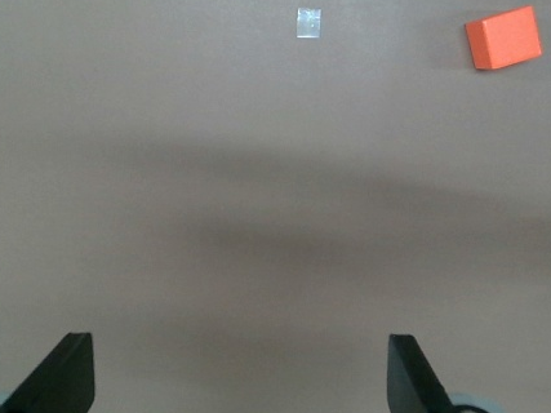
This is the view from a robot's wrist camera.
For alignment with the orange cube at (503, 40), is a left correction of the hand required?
No.
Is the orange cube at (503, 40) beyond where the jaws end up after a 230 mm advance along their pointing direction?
Yes.
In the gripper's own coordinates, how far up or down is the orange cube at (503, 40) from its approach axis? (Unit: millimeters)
Up by 146 mm.
